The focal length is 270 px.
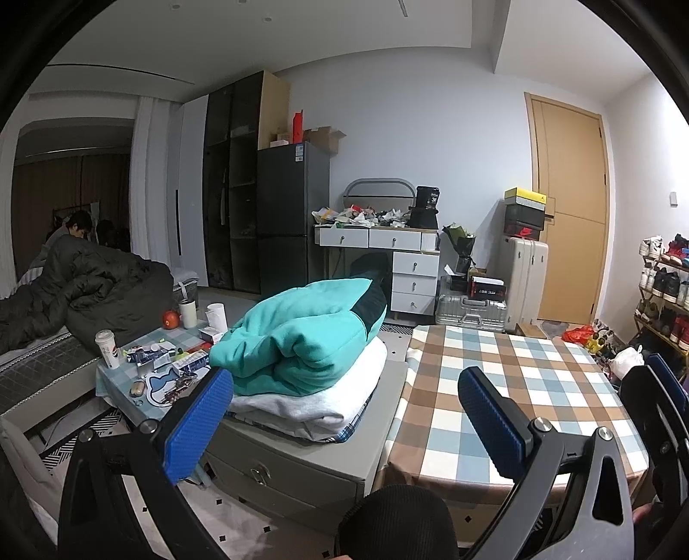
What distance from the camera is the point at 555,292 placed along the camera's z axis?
1.643 metres

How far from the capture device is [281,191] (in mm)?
1753

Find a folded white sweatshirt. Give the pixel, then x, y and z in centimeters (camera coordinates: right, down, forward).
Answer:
[319, 401], at (-2.8, 11.4, 27.3)

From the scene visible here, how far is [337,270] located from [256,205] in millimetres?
826

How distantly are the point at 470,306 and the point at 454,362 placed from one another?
2.984 feet

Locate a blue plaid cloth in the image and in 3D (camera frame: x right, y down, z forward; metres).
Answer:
[345,431], at (0.000, 0.168, 0.301)

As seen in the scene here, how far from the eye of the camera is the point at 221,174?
1.974 meters

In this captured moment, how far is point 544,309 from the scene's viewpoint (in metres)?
1.709

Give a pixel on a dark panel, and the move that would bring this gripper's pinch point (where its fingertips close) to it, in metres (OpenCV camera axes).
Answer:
[370,307], offset (0.034, -0.019, 0.226)

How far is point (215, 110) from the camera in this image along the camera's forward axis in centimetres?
184.3

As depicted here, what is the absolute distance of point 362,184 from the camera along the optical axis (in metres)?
1.930

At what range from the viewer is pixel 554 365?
0.493m

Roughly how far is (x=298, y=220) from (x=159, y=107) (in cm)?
228.3

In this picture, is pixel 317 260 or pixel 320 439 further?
pixel 317 260

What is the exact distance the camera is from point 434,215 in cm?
157.9

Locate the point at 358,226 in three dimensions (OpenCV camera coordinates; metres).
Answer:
(0.084, -0.442, 1.667)

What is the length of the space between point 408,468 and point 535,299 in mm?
1525

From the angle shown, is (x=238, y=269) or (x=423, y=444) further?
(x=238, y=269)

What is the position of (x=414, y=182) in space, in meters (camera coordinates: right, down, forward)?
(0.527, -0.856, 1.854)

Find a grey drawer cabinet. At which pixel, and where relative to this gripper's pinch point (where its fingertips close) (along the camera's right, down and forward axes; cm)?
(297, 465), offset (-5.9, 17.7, 15.1)

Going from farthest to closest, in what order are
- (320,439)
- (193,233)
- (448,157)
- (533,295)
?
(193,233) > (448,157) > (533,295) > (320,439)
